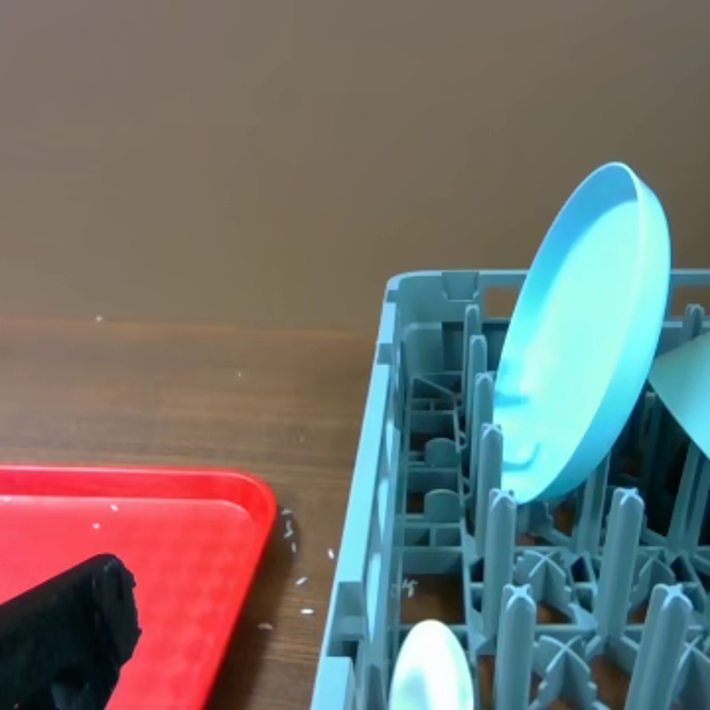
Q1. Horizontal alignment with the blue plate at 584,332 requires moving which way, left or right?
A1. Confirmed: right.

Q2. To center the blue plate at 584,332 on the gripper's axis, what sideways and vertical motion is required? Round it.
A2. Go 3 inches right and 3 inches down.

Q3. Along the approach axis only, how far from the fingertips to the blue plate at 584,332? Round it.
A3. I'd say 10 inches.

